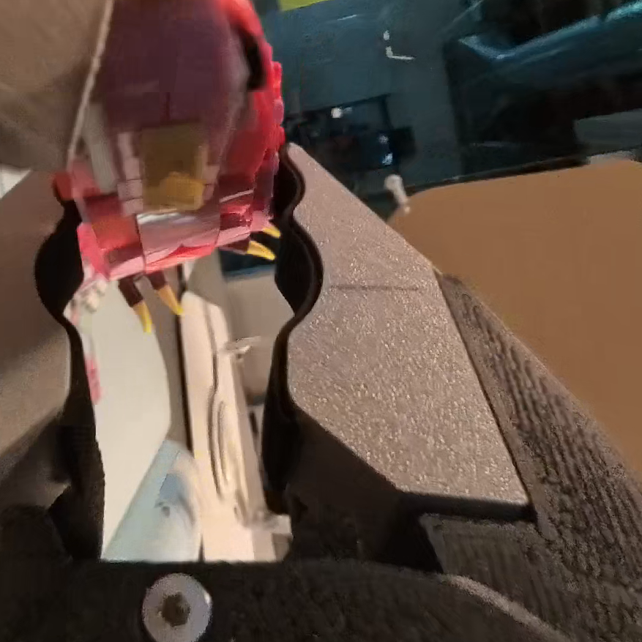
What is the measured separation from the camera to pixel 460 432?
7.9 centimetres

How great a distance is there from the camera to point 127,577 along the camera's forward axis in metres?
0.055

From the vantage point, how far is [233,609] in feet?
0.183

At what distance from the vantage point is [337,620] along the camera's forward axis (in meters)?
0.057

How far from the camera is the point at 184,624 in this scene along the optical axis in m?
0.058

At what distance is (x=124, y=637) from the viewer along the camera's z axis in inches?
2.06

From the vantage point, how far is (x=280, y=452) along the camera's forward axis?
81 millimetres
